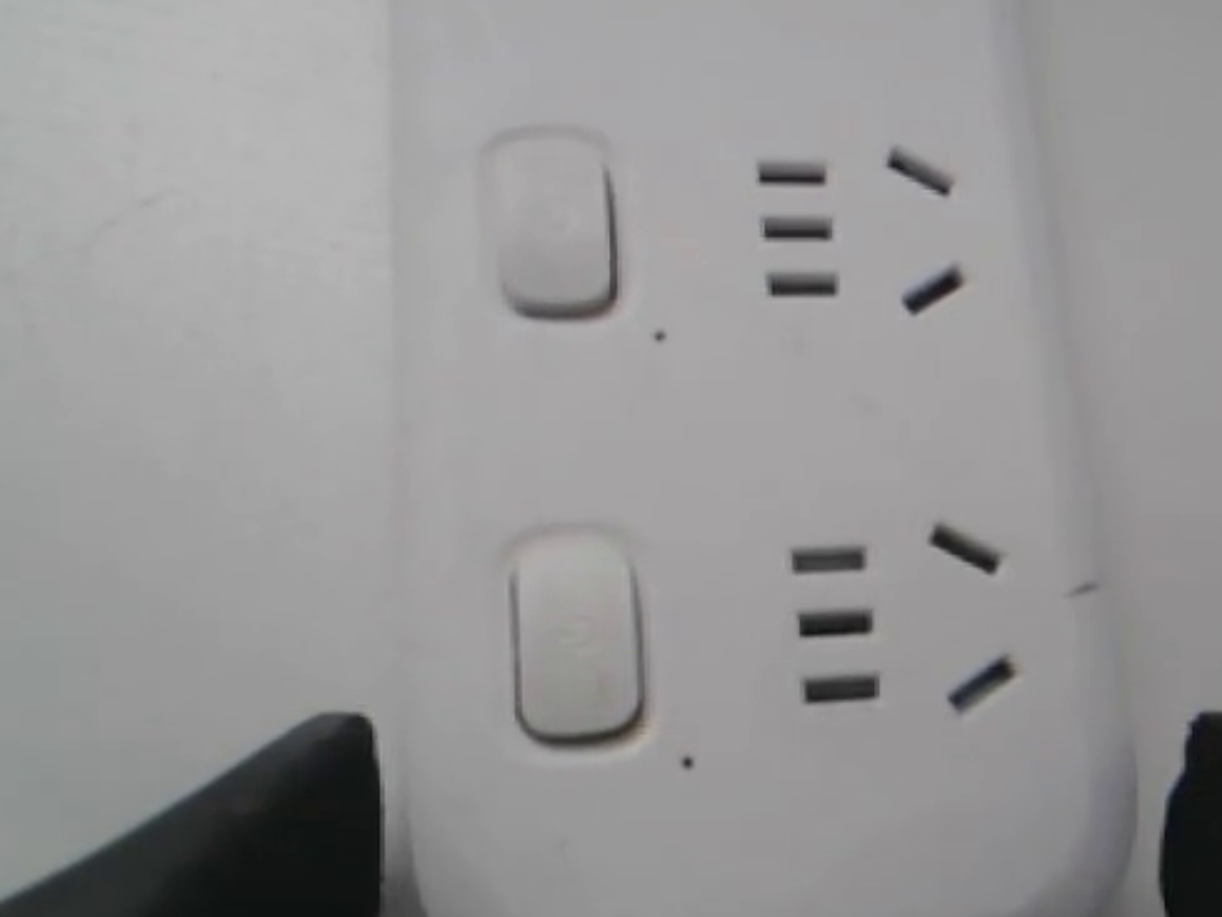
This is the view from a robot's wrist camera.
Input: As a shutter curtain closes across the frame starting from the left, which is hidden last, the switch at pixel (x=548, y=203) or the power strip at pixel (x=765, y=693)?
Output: The power strip
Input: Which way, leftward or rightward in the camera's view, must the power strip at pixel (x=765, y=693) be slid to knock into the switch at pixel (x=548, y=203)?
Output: Leftward
